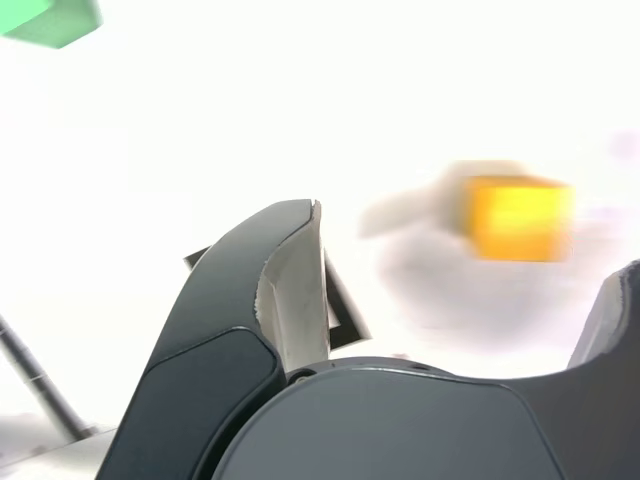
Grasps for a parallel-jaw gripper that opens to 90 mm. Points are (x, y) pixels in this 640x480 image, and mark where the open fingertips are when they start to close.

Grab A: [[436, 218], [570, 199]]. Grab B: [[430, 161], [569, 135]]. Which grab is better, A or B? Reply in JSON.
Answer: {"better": "A", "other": "slips"}

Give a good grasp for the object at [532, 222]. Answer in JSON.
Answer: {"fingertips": [[435, 175], [562, 253]]}

